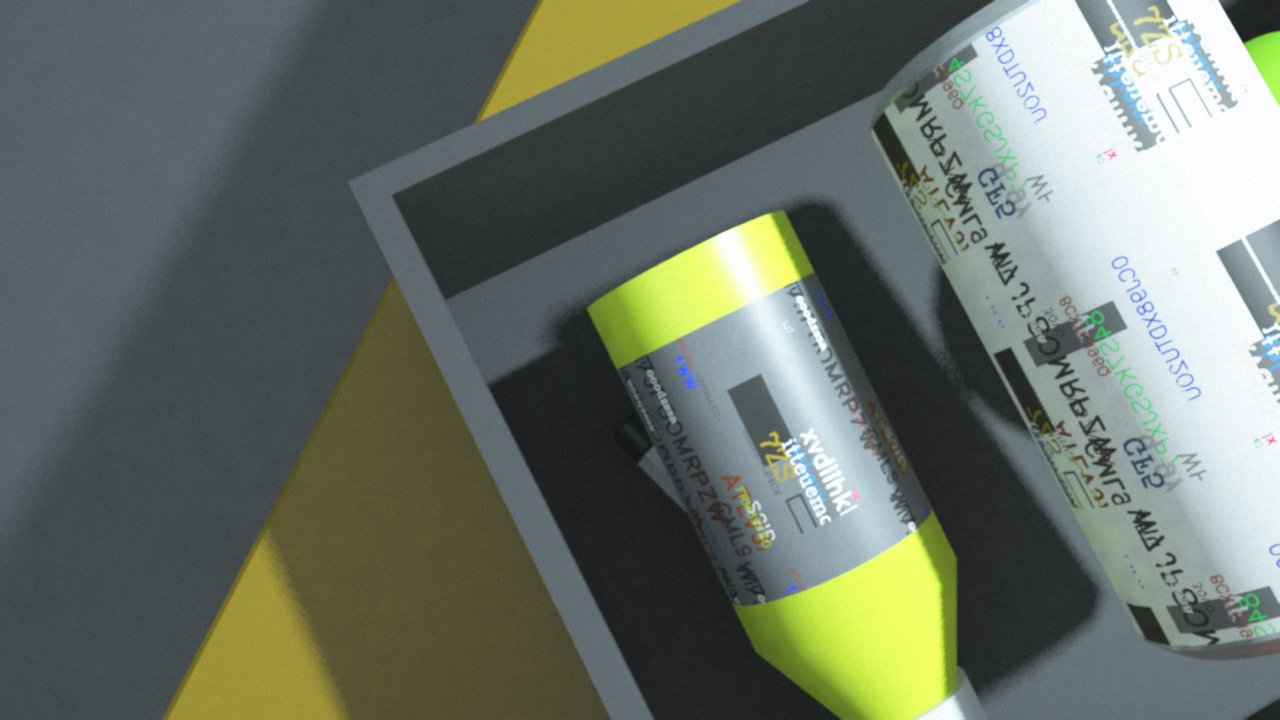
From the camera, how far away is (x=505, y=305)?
0.30m

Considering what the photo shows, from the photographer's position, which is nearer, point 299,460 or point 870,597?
point 870,597

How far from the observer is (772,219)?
0.24 meters

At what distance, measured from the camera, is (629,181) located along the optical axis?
11.41 inches

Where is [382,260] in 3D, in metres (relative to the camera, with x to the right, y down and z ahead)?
(-0.236, -0.091, 1.042)

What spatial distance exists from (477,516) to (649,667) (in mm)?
58

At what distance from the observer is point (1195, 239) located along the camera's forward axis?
0.619 feet

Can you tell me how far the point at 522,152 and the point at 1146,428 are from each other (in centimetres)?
13.5

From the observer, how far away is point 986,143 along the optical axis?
0.660ft

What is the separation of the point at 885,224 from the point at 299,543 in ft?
0.58

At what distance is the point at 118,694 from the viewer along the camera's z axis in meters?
0.94

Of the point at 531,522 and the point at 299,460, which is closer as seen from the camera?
the point at 531,522

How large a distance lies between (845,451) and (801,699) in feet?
0.26

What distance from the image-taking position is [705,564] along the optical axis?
11.28 inches

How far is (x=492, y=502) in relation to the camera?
293 mm

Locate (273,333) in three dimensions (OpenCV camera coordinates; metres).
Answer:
(-0.329, -0.024, 1.024)

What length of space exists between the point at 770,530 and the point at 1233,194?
104mm

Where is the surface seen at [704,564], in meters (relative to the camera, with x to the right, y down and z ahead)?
(0.016, 0.051, 0.287)

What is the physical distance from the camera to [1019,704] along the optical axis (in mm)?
279

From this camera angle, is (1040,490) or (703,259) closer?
(703,259)

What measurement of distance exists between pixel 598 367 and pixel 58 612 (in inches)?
33.24
